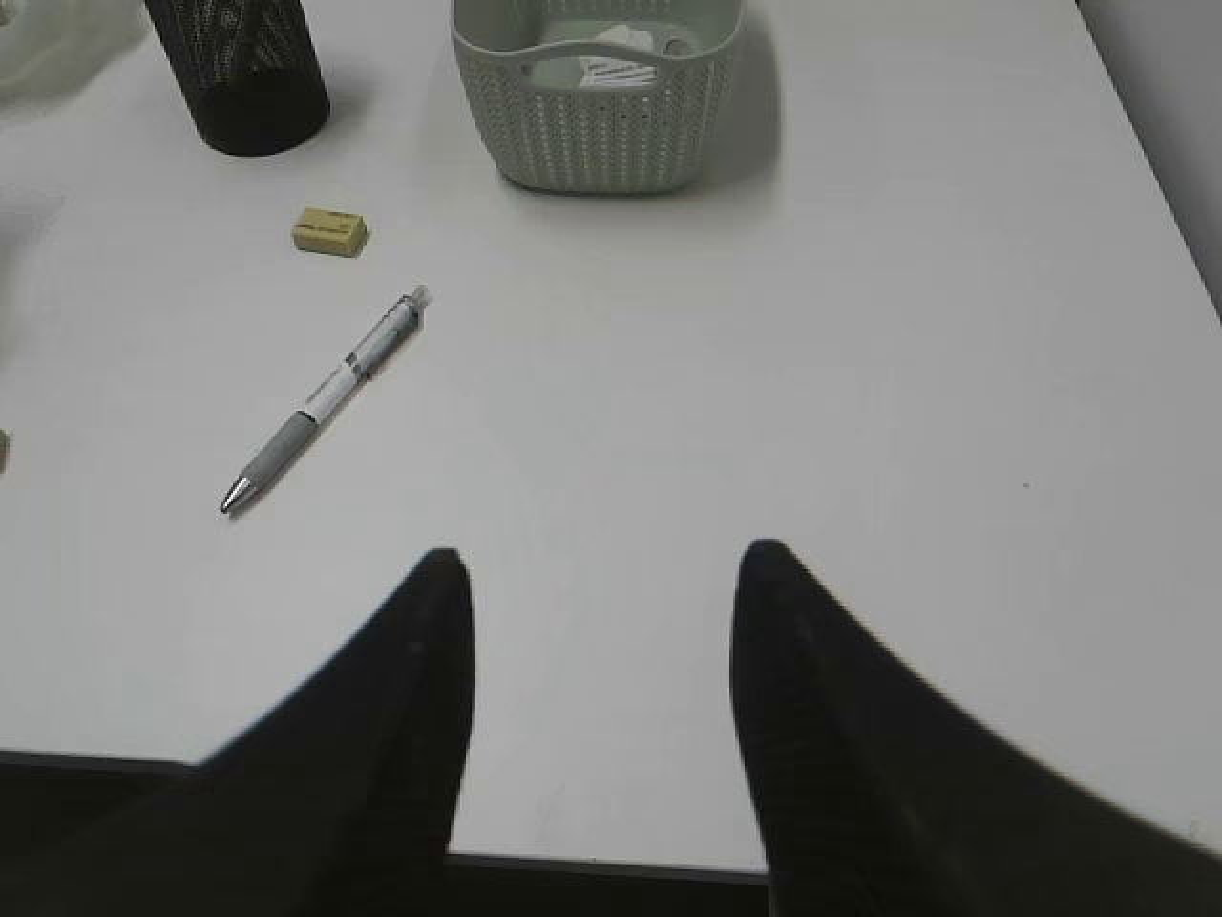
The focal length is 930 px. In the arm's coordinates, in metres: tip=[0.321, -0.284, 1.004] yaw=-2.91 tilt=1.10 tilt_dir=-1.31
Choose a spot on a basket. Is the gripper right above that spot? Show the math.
Basket: at (566, 132)
Spot straight below the gripper: below the image
Error right in the image ≈ -0.023 m
Error up in the image ≈ 0.361 m
Image right, in the arm's axes = (cos(yaw), sin(yaw)) = (cos(-2.91), sin(-2.91)) = (-0.973, -0.230)
Image up, in the arm's axes = (-sin(yaw), cos(yaw)) = (0.230, -0.973)
Move = error right × image right + error up × image up = -0.023 × (-0.973, -0.230) + 0.361 × (0.230, -0.973) = (0.105, -0.346) m
Goal = tip + move = (0.321, -0.284) + (0.105, -0.346) = (0.426, -0.630) m
Length of the move = √(0.105² + (-0.346)²) = 0.362 m
Lined up (within 0.02 m)? 0.362 ≥ 0.02, so no
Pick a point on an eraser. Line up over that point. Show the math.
Eraser: at (325, 230)
Spot straight below the gripper: below the image
Error right in the image ≈ -0.150 m
Error up in the image ≈ 0.331 m
Image right, in the arm's axes = (cos(yaw), sin(yaw)) = (cos(-2.91), sin(-2.91)) = (-0.973, -0.230)
Image up, in the arm's axes = (-sin(yaw), cos(yaw)) = (0.230, -0.973)
Move = error right × image right + error up × image up = -0.150 × (-0.973, -0.230) + 0.331 × (0.230, -0.973) = (0.222, -0.288) m
Goal = tip + move = (0.321, -0.284) + (0.222, -0.288) = (0.543, -0.572) m
Length of the move = √(0.222² + (-0.288)²) = 0.364 m
Lined up already (within 0.02 m)? 0.364 ≥ 0.02, so no
